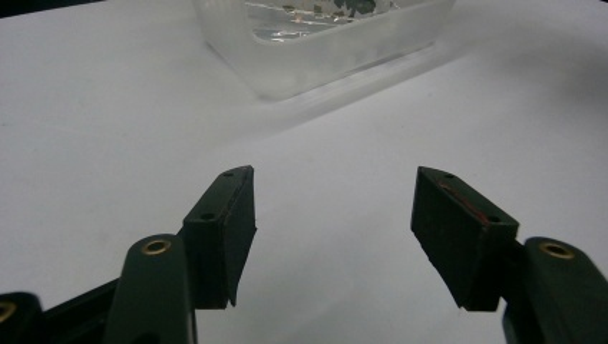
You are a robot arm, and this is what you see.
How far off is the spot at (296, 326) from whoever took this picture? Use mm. The distance between the lens and the spot at (296, 326) is 142 millimeters.
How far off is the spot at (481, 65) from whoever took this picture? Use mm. The distance between the lens and the spot at (481, 65) is 307 millimeters.
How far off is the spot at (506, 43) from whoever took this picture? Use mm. The distance between the lens and the spot at (506, 43) is 342 millimeters.
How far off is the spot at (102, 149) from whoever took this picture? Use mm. The distance between the lens and the spot at (102, 149) is 204 millimeters.
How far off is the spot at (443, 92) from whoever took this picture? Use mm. The distance between the lens and the spot at (443, 92) is 271 millimeters.
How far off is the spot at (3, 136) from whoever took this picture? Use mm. The distance between the lens and the spot at (3, 136) is 207 millimeters.
